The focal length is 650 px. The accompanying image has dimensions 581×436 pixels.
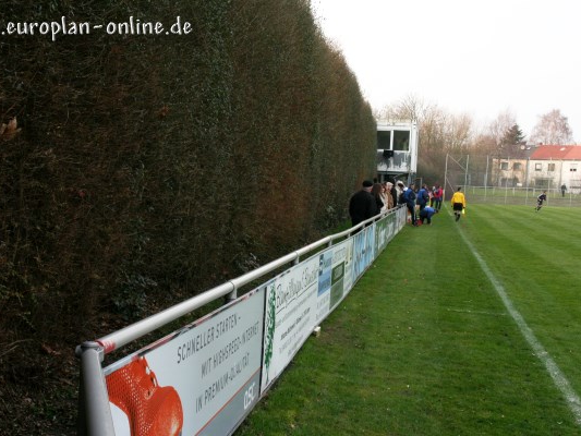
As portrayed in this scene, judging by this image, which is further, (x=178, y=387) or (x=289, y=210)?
(x=289, y=210)

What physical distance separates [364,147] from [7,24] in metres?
25.7

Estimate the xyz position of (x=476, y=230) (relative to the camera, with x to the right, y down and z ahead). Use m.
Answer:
(7.84, 0.53, 27.33)

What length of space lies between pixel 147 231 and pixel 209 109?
6.55ft

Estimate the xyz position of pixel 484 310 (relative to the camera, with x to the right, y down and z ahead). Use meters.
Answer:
(3.01, 1.43, 10.09)

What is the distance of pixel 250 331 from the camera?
4.73m

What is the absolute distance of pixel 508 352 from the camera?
299 inches

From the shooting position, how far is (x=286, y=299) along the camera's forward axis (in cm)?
596

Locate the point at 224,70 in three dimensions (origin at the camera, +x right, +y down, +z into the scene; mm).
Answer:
(-851, -1890, 8270)

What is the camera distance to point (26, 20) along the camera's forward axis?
4.00 metres

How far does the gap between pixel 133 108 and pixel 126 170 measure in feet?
1.77

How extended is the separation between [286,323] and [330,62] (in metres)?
14.9

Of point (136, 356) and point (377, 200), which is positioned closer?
point (136, 356)

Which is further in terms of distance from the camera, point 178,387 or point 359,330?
point 359,330

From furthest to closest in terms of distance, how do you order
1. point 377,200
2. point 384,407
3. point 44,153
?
point 377,200
point 384,407
point 44,153

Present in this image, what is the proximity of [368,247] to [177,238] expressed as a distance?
6.92m

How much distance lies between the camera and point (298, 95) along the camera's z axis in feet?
44.9

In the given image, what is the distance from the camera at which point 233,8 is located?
29.4 feet

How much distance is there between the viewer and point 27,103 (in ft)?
13.7

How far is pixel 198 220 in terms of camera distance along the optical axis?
7.88 metres

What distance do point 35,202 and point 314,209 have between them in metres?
12.6

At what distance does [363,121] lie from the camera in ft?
92.3

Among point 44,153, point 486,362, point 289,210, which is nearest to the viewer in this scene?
point 44,153
